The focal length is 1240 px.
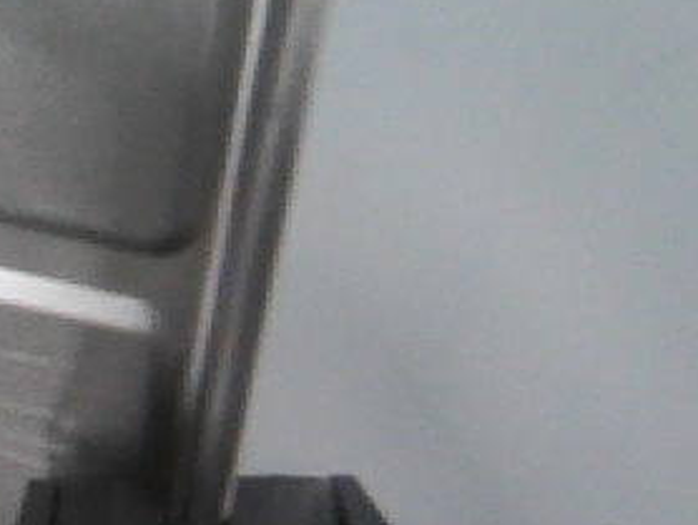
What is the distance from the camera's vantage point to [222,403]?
0.109 metres

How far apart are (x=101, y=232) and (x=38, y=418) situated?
0.061ft

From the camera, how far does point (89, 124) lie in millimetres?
107

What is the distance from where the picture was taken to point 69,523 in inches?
3.90

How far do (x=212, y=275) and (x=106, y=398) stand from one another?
0.015m

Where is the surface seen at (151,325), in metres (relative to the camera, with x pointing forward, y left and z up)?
(0.110, 0.017, -0.006)

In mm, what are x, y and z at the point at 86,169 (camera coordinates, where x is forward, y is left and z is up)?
(108, 23, 8)

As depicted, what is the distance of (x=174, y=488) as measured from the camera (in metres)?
0.110

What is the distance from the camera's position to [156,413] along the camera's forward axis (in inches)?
4.36

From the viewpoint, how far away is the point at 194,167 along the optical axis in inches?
4.22

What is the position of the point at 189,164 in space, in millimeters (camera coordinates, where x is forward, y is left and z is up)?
(107, 14, 9)

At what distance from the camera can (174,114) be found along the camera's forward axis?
106mm

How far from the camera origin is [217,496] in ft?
0.356

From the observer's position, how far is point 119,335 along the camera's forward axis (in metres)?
0.110
